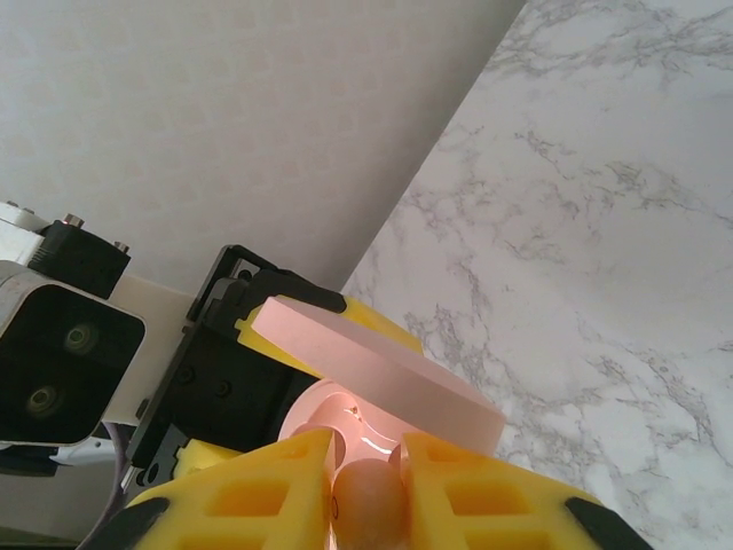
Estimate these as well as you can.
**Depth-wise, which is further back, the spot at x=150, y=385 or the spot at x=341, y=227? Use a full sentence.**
Between the spot at x=341, y=227 and the spot at x=150, y=385, the one that lies farther from the camera is the spot at x=341, y=227.

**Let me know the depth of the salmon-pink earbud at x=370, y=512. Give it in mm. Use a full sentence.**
Measured from the camera, the salmon-pink earbud at x=370, y=512 is 69 millimeters away.

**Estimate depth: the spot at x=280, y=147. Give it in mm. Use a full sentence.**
In camera coordinates, the spot at x=280, y=147 has a depth of 642 millimeters.

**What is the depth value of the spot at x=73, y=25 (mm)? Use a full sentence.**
The spot at x=73, y=25 lies at roughly 488 millimeters from the camera.

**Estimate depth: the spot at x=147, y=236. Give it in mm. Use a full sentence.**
The distance from the camera to the spot at x=147, y=236 is 623 millimeters.

